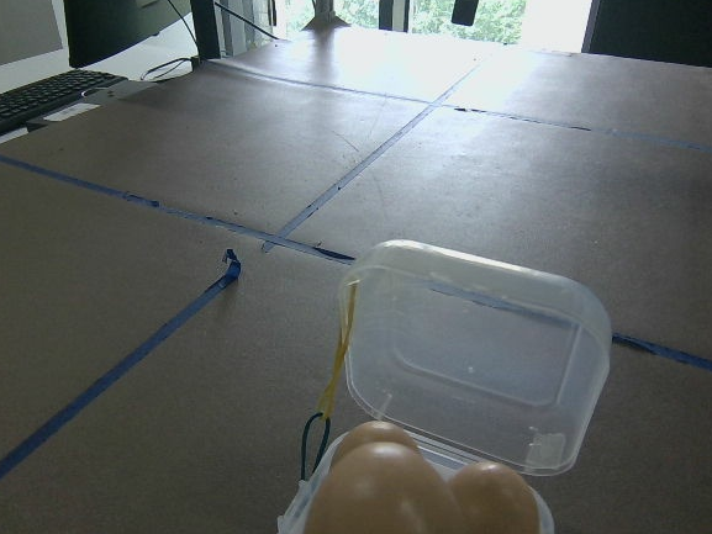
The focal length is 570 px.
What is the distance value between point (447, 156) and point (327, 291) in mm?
292

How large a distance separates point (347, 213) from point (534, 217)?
6.85 inches

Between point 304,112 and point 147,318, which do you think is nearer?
point 147,318

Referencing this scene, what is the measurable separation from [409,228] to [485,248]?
0.070m

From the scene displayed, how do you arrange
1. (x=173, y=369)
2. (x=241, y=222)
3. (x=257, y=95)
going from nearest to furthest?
(x=173, y=369) → (x=241, y=222) → (x=257, y=95)

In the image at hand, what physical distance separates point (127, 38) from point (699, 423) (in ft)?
3.076

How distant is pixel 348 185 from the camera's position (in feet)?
1.926

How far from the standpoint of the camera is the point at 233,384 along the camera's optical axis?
35.2cm

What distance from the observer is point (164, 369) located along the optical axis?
0.362 m

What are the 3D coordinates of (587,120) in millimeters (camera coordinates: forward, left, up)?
(757, -304, 193)

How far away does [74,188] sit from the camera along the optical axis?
22.65 inches

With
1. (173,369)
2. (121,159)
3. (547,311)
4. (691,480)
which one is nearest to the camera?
(547,311)

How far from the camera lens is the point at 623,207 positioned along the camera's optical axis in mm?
554

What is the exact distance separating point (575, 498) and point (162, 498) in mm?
207

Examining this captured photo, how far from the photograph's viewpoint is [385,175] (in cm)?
60.8

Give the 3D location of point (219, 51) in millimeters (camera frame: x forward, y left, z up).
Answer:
(1057, 254, 401)

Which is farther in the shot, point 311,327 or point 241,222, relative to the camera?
point 241,222

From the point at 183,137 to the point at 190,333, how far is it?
377 millimetres

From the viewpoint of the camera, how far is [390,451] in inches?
6.14

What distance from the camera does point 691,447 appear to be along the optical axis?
1.048 ft

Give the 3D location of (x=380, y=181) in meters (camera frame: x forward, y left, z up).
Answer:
(0.594, -0.025, 0.088)

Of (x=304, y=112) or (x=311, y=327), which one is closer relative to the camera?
(x=311, y=327)

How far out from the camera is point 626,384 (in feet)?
1.177
